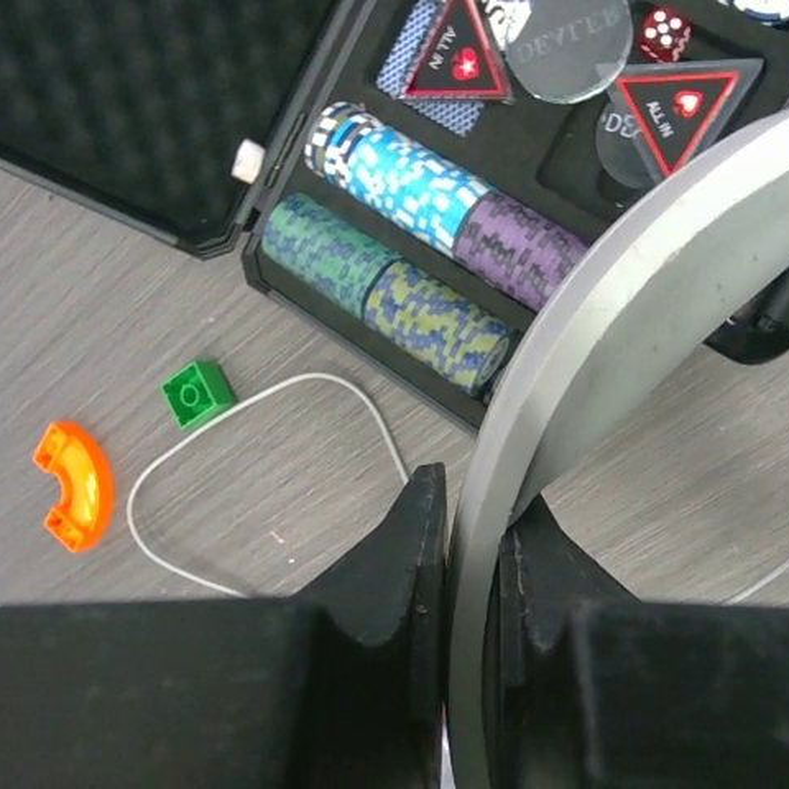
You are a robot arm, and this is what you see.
[request] If I add a logo on one half, which half keeps it off the green brick at (199, 395), left or right? Answer in JSON.
[reply] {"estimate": "right"}
[request] Imagine arms parked at each side of the frame. Which arm, left or right, would need to stretch less to reach the green brick at (199, 395)? Answer in JSON.
[reply] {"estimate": "left"}
